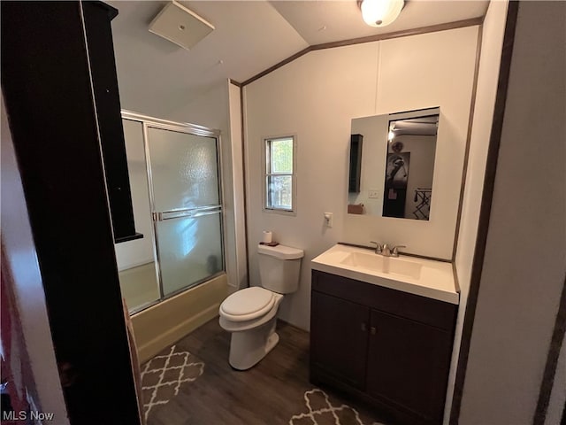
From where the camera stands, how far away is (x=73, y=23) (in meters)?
0.40

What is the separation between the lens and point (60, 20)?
0.38 metres

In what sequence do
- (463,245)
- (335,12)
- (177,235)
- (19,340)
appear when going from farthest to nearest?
(177,235)
(335,12)
(463,245)
(19,340)

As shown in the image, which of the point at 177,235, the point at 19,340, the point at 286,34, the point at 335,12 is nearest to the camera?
the point at 19,340

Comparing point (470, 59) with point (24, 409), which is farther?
point (470, 59)

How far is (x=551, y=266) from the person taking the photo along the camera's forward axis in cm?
68

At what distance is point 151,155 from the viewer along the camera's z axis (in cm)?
198

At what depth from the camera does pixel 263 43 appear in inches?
67.9

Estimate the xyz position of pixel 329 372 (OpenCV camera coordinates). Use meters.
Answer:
(0.30, 1.04, 1.57)

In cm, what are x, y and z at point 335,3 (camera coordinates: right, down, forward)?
(29, -114, 132)

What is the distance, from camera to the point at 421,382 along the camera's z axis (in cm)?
127

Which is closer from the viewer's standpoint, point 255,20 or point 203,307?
point 255,20

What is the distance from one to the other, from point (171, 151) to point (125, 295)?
151 cm

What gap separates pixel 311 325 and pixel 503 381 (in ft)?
3.26

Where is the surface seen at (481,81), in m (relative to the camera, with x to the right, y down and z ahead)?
(0.93, -0.61, 1.13)

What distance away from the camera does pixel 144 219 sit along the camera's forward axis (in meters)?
2.58

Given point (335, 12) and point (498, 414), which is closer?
point (498, 414)

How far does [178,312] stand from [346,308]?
1496 millimetres

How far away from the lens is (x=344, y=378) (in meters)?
1.52

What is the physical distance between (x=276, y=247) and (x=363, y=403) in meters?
1.23

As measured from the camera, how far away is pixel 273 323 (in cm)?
203

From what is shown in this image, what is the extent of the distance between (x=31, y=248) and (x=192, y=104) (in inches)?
90.8

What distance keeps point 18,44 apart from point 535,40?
43.8 inches
